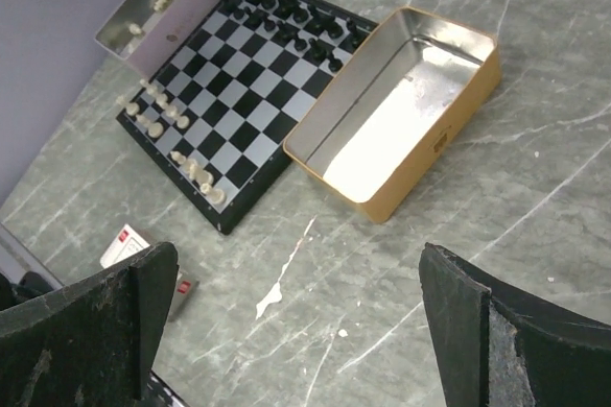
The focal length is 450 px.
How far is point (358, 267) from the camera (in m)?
0.409
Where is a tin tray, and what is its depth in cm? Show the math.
Pixel: (412, 86)
Opposite edges: (330, 186), (461, 25)
Apparent size = sqrt((461 - 330)^2 + (186 - 25)^2) = 208 px
Real size: about 19.3 cm
Distance = focal length * real size / apparent size = 450 * 19.3 / 208 = 41.8 cm
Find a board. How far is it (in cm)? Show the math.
Pixel: (239, 80)
Opposite edges: (170, 179), (319, 0)
Apparent size = sqrt((319 - 170)^2 + (179 - 0)^2) = 233 px
Real size: about 27.9 cm
Distance = focal length * real size / apparent size = 450 * 27.9 / 233 = 53.9 cm
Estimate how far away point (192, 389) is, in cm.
43.0
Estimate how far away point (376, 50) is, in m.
0.459
